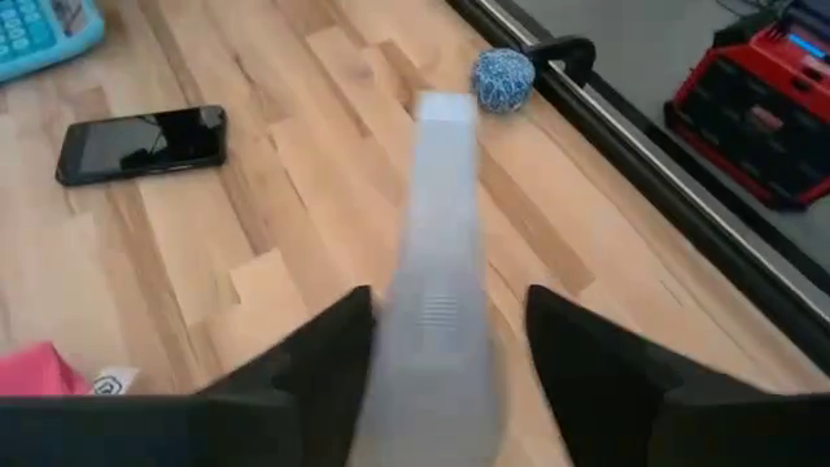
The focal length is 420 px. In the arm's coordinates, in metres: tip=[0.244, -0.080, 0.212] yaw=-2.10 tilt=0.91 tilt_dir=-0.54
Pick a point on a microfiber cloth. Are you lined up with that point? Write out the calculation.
Microfiber cloth: at (35, 374)
Going straight down, the gripper lands at: (423, 424)
Gap right in the image ≈ -0.268 m
Gap up in the image ≈ 0.025 m
Image right, in the arm's axes = (cos(yaw), sin(yaw)) = (cos(-2.10), sin(-2.10)) = (-0.505, -0.863)
Image up, in the arm's axes = (-sin(yaw), cos(yaw)) = (0.863, -0.505)
Move = gap right · image right + gap up · image up = -0.268 · (-0.505, -0.863) + 0.025 · (0.863, -0.505) = (0.157, 0.219) m
Goal = tip + move = (0.244, -0.080) + (0.157, 0.219) = (0.401, 0.139) m
Distance to move = √(0.157² + 0.219²) = 0.269 m
Lined up (within 0.02 m)? 0.269 ≥ 0.02, so no
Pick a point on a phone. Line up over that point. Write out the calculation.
Phone: at (165, 142)
Going straight down, the gripper lands at: (423, 424)
Gap right in the image ≈ -0.252 m
Gap up in the image ≈ 0.248 m
Image right, in the arm's axes = (cos(yaw), sin(yaw)) = (cos(-2.10), sin(-2.10)) = (-0.505, -0.863)
Image up, in the arm's axes = (-sin(yaw), cos(yaw)) = (0.863, -0.505)
Move = gap right · image right + gap up · image up = -0.252 · (-0.505, -0.863) + 0.248 · (0.863, -0.505) = (0.341, 0.092) m
Goal = tip + move = (0.244, -0.080) + (0.341, 0.092) = (0.585, 0.012) m
Distance to move = √(0.341² + 0.092²) = 0.353 m
Lined up before moving (within 0.02 m)? 0.353 ≥ 0.02, so no
